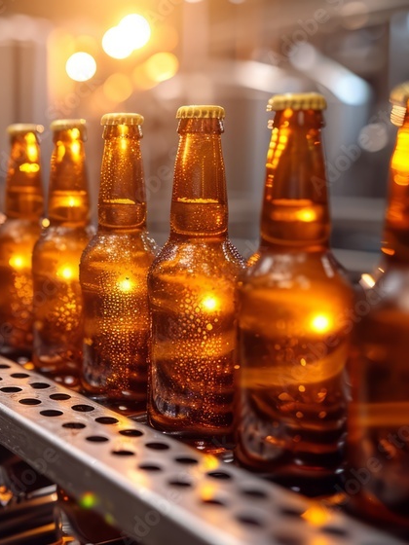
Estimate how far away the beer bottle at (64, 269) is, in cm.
96.5
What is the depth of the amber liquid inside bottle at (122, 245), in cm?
84.7
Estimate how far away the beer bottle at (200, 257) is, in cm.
74.8
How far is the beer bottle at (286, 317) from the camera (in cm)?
64.4
